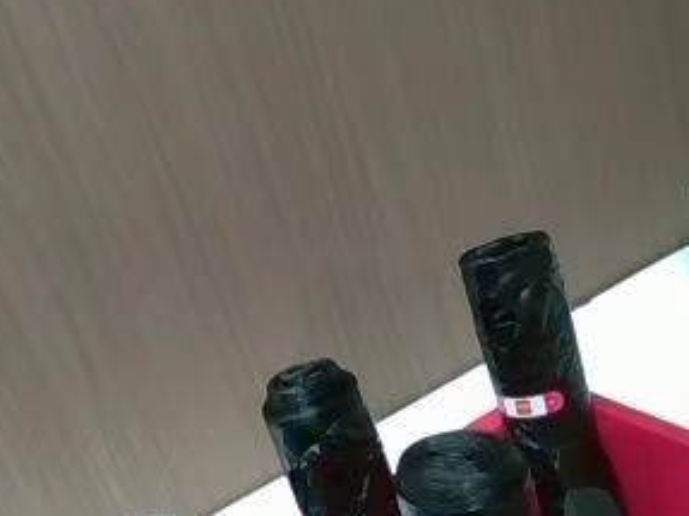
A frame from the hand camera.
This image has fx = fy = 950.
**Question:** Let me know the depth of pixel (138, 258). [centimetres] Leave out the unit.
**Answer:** 54.5

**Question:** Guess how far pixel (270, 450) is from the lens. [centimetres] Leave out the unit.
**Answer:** 60.9

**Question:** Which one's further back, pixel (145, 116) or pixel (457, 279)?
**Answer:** pixel (457, 279)

